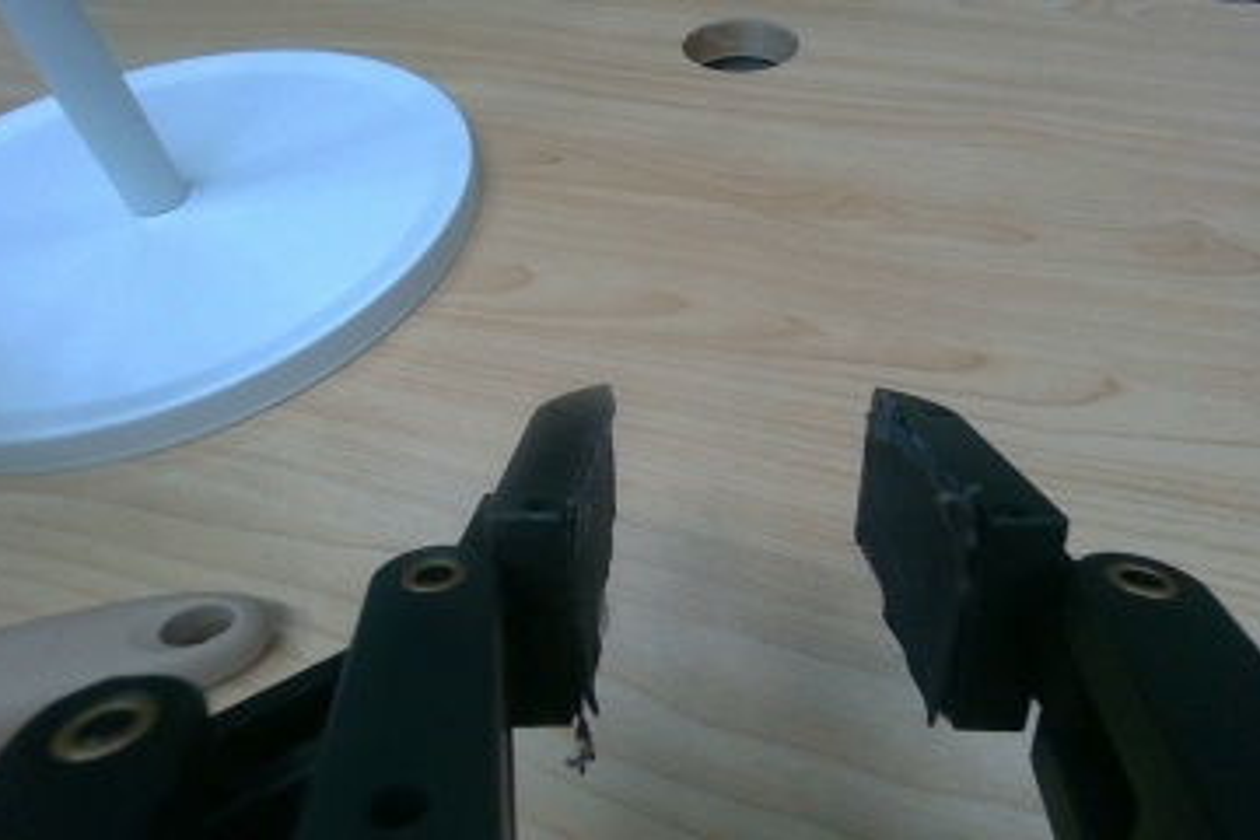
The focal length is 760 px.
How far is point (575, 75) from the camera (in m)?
0.310
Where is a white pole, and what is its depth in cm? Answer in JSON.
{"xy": [152, 183], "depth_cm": 24.0}
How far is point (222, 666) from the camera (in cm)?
15.0
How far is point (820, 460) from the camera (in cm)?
18.5
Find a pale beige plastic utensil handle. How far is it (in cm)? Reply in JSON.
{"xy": [194, 638], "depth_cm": 15.4}
